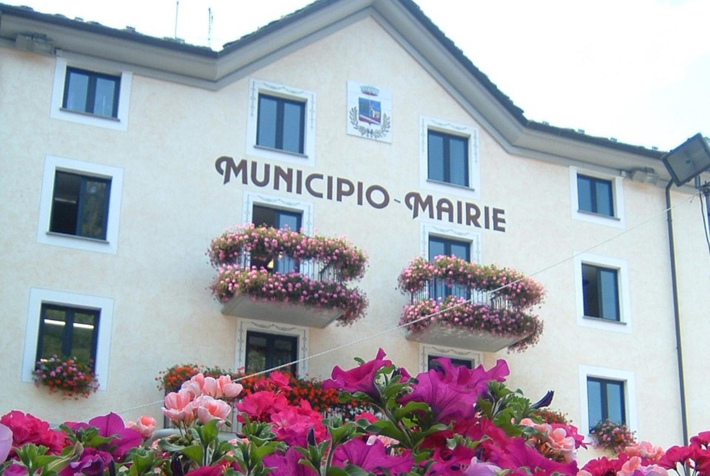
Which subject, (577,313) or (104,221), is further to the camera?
(577,313)

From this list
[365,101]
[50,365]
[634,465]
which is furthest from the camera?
[365,101]

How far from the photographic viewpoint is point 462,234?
74.2 feet

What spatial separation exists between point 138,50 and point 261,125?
2.76 m

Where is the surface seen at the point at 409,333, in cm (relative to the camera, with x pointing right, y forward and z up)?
(103, 2117, -179)

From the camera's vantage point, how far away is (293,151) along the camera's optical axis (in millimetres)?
21609

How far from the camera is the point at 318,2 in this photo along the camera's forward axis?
870 inches

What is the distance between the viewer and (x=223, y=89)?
69.9ft

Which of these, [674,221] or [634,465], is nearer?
[634,465]

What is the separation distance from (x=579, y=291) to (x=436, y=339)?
400cm

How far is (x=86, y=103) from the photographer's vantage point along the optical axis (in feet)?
66.5

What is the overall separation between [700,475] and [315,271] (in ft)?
50.7

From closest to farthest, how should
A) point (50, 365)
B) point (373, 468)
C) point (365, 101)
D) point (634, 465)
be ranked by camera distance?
point (373, 468), point (634, 465), point (50, 365), point (365, 101)

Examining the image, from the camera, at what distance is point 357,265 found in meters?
19.8

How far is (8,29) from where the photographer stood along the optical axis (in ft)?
64.4

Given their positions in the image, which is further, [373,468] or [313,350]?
[313,350]

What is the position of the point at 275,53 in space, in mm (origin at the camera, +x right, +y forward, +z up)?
(-1547, 21953, 3573)

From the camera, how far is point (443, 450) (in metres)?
3.67

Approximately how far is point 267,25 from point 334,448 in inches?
735

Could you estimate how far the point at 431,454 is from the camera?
3.61 metres

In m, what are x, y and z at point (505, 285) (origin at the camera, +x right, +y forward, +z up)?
(2.81, 21.11, -0.88)

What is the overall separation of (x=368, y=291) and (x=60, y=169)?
6074 mm

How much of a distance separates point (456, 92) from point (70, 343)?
32.2 ft
